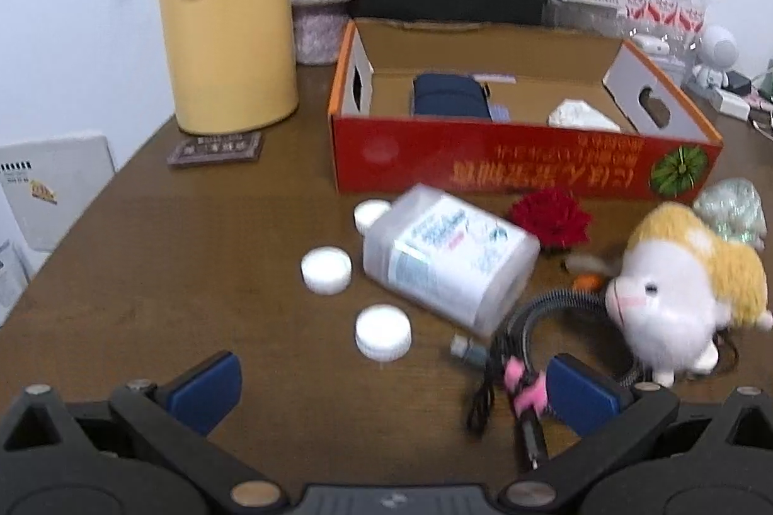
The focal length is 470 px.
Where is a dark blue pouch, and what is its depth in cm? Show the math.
Pixel: (448, 97)
Endpoints: (412, 93), (488, 98)
Span in the image = sqrt((488 - 412)^2 + (98 - 93)^2) = 76 px
True span: about 7.2 cm
Distance = focal length * true span / span in the image = 470 * 7.2 / 76 = 44.5 cm
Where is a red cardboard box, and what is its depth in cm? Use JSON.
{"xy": [521, 164], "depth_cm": 34.1}
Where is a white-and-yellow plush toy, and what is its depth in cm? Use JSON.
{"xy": [685, 289], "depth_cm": 20.0}
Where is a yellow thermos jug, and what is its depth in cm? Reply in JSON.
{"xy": [225, 6], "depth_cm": 37.2}
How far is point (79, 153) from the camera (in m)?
0.855
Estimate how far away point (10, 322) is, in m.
0.243
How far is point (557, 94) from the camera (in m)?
0.497
